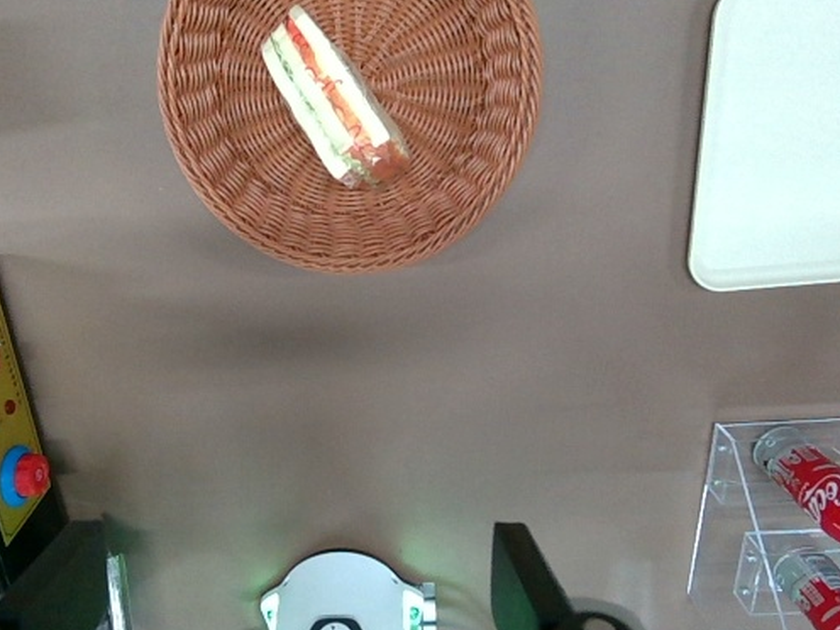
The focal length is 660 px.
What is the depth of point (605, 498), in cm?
70.6
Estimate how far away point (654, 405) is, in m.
0.661
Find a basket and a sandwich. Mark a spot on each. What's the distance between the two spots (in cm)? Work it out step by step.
Basket: at (449, 178), depth ≈ 56.0 cm
Sandwich: at (334, 95), depth ≈ 46.1 cm
Offset across the image ≈ 10.2 cm
Depth offset = 56.0 − 46.1 = 9.9 cm
Distance = √(offset across the image² + depth offset²) = √(10.2² + 9.9²) = 14.2 cm
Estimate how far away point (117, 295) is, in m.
0.631
